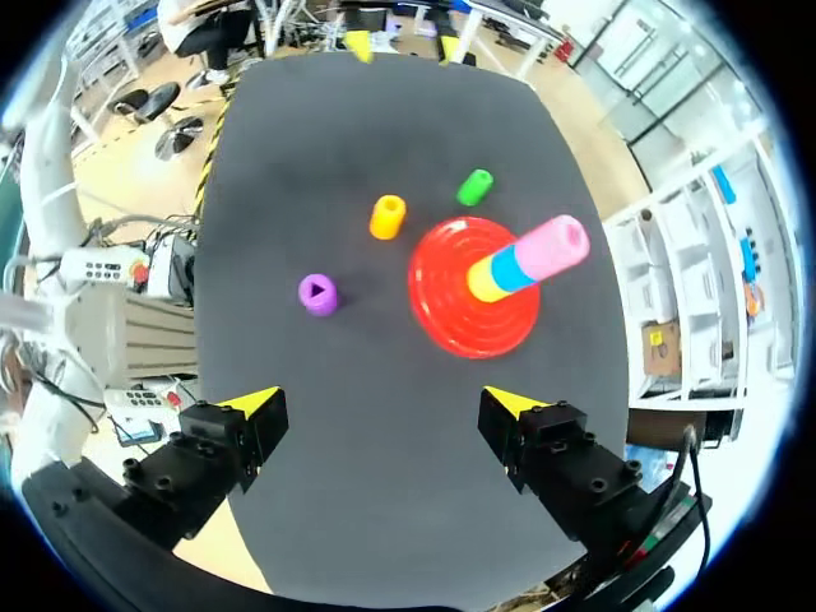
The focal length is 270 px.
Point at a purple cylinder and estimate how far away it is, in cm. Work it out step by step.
Pixel: (315, 292)
Edge pixels: (298, 295), (337, 295)
Size in pixels = 337 - 298 = 39 px
True size ≈ 3.5 cm
Distance = focal length × true size / size in pixels = 270 × 3.5 / 39 = 24.2 cm
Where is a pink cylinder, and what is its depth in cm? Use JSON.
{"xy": [556, 245], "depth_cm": 16.4}
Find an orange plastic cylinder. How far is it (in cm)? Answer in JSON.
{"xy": [389, 209], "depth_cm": 27.3}
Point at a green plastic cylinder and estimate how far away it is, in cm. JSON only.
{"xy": [477, 185], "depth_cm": 30.3}
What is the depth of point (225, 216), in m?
0.285
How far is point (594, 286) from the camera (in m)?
0.357
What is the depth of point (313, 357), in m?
0.273
